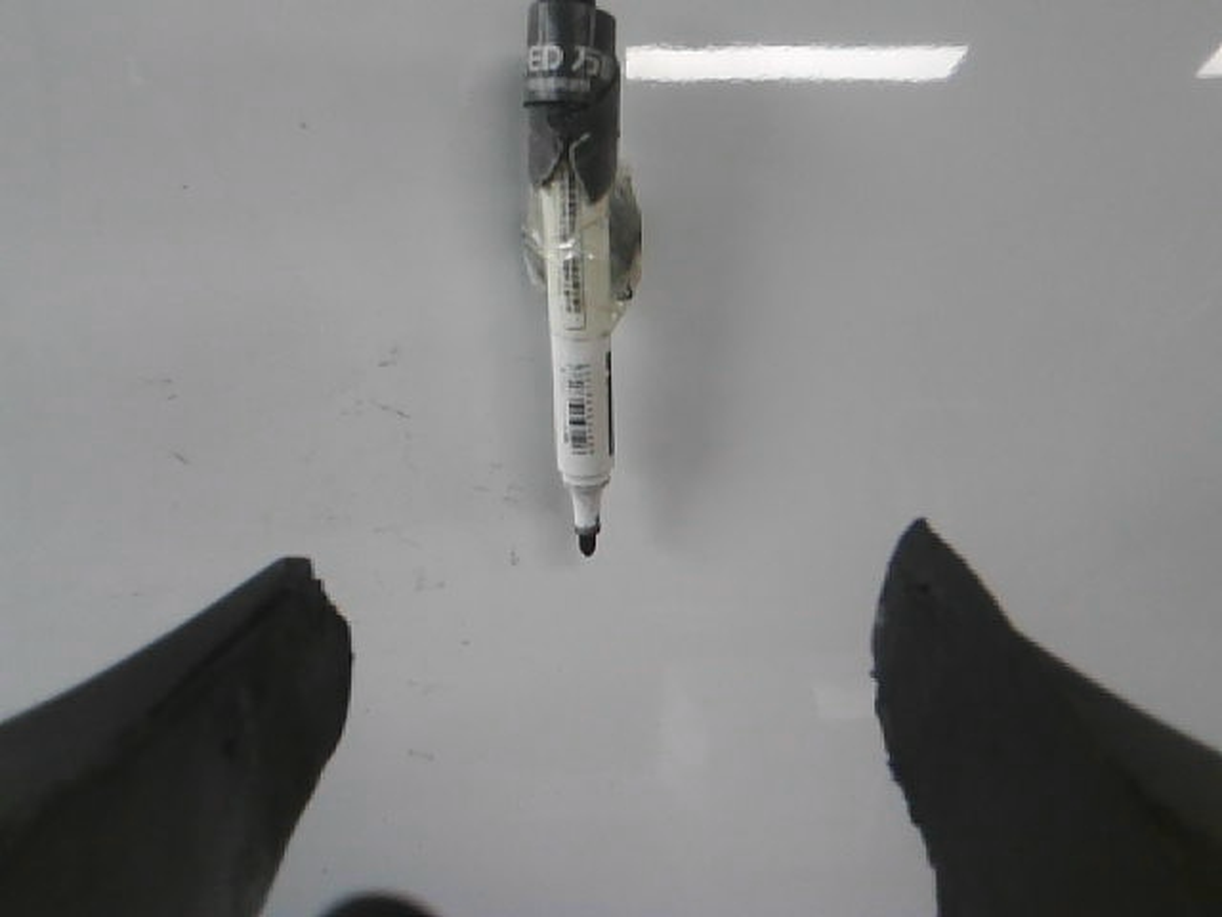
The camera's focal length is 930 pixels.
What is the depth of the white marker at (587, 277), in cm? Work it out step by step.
True size ~ 2.6 cm
Edges: (531, 277), (638, 277)
Size in the image = 638 - 531 = 107 px
Depth = focal length * true size / size in the image = 930 * 2.6 / 107 = 22.6 cm
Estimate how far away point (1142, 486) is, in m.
0.267
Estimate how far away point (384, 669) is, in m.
0.274
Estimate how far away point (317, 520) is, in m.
0.259
